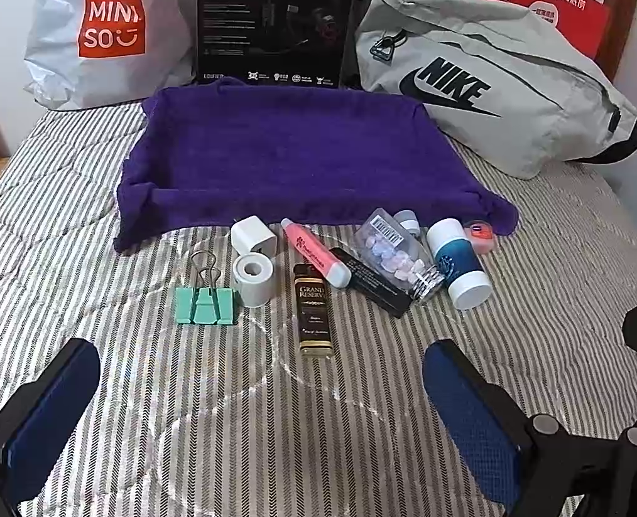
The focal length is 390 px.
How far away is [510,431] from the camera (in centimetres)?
7.2

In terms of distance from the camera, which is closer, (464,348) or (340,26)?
(464,348)

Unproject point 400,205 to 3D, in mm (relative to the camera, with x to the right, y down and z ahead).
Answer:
(75, -47, 344)

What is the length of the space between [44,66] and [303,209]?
0.407 meters

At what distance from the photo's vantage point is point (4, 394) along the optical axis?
0.192 meters

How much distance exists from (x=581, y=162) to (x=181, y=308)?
2.158 feet

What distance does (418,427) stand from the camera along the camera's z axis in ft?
0.783

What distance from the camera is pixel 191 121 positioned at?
41.6cm

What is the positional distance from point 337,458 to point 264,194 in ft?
0.688

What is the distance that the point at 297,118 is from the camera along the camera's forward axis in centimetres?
45.7

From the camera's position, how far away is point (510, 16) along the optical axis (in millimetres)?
395

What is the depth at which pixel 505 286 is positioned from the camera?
33.6cm

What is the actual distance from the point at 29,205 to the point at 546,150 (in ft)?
1.994

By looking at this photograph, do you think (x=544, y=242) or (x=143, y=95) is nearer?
(x=544, y=242)

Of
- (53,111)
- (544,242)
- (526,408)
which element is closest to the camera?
(526,408)

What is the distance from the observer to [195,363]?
0.243 m

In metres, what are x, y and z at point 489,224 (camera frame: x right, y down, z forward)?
(0.173, -0.031, 0.360)

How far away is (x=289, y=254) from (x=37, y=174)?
0.299 m

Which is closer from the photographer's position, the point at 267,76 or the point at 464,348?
the point at 464,348

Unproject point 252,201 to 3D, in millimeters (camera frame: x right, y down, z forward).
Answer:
(-54, -47, 312)

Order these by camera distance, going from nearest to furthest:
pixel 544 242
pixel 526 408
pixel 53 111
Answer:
pixel 526 408
pixel 544 242
pixel 53 111

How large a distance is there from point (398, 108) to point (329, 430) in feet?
1.324

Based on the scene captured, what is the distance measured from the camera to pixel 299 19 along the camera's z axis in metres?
0.447
